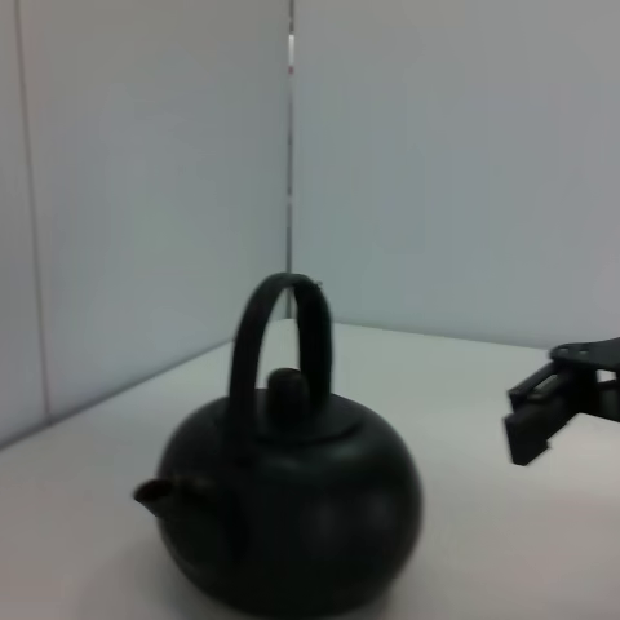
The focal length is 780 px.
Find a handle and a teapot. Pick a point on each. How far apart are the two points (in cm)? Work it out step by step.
Handle: at (313, 309), depth ≈ 42.0 cm
Teapot: at (284, 491), depth ≈ 35.2 cm
Difference across the image ≈ 8.5 cm
Depth difference = 42.0 - 35.2 = 6.8 cm
Straight-line distance = √(difference across the image² + depth difference²) = √(8.5² + 6.8²) = 10.9 cm
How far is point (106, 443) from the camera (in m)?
0.592
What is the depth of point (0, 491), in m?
0.516
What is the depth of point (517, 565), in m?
0.422
